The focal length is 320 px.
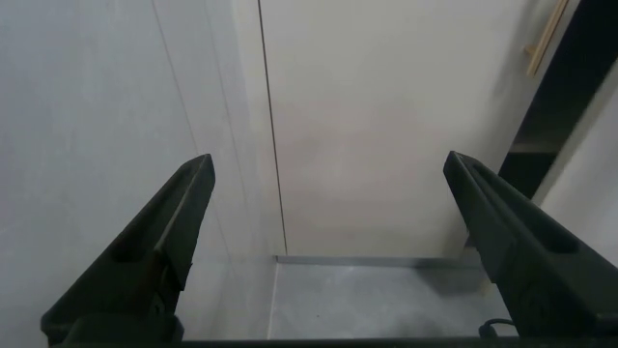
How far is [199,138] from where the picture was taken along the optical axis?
0.293 meters

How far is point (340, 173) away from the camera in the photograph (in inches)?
23.36

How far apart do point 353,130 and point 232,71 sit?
0.730 ft

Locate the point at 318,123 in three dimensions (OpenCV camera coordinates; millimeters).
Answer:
(17, -91, 525)

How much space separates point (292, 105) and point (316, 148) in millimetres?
91

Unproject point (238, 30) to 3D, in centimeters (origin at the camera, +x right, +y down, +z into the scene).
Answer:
(-9.5, -20.3, 43.3)

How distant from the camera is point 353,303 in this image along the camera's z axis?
73.6 cm

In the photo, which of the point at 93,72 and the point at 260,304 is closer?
the point at 93,72

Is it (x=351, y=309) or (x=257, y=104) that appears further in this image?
(x=351, y=309)

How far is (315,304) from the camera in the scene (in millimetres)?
733

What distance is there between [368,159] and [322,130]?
4.03 inches

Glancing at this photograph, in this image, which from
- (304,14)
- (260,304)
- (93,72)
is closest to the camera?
(93,72)

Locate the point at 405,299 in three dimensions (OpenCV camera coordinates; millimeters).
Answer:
(229, 284, 743)

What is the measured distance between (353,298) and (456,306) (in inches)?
9.39

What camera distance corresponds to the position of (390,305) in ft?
2.403

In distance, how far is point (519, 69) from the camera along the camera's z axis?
45.6 cm

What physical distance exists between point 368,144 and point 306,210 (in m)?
0.198

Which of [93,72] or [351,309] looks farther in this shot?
[351,309]

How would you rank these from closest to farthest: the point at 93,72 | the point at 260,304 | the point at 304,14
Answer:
the point at 93,72 < the point at 304,14 < the point at 260,304

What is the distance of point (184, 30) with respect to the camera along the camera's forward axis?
0.854 feet

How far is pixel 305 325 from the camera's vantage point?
0.702 metres

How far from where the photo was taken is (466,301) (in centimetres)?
74.3

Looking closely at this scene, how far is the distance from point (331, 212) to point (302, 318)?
10.12 inches
